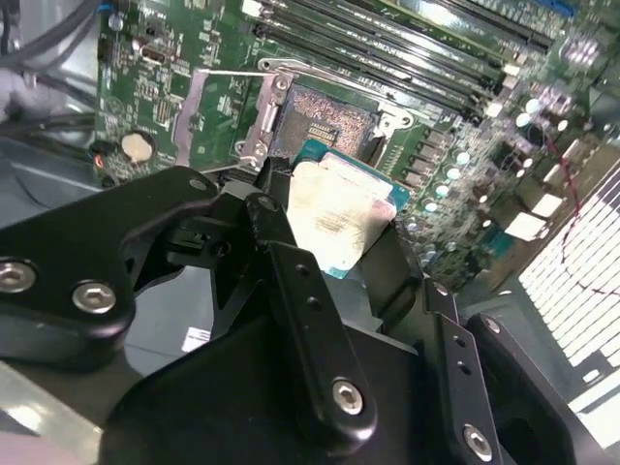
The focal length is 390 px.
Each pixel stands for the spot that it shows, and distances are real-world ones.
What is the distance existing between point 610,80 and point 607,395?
176mm

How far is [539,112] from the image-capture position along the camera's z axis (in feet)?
0.797

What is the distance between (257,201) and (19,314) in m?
0.067

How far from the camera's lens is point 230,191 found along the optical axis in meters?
0.119

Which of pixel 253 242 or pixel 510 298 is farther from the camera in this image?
pixel 510 298

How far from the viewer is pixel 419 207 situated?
0.286m

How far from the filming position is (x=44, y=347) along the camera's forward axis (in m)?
0.054

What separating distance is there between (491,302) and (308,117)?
0.181m

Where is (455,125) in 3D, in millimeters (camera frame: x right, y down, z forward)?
(96, -69, 250)

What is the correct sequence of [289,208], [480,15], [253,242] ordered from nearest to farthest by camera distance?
[253,242]
[289,208]
[480,15]

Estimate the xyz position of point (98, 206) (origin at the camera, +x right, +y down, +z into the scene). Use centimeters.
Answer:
(-4.3, -0.5, 7.7)

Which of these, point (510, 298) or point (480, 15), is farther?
point (510, 298)

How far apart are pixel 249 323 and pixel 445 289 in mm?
71

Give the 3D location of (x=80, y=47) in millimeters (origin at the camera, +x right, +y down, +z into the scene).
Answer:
(-144, -116, 240)

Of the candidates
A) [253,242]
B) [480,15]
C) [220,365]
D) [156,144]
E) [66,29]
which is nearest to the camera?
[220,365]

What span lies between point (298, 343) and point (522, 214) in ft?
0.780

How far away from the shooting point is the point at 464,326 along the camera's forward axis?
0.114 meters

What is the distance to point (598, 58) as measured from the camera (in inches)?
8.86

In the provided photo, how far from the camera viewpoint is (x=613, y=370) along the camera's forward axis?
0.183 m

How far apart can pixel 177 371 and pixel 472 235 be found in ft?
0.926

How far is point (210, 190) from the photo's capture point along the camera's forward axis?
0.103 metres

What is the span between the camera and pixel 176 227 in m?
0.097

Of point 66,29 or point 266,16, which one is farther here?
point 266,16
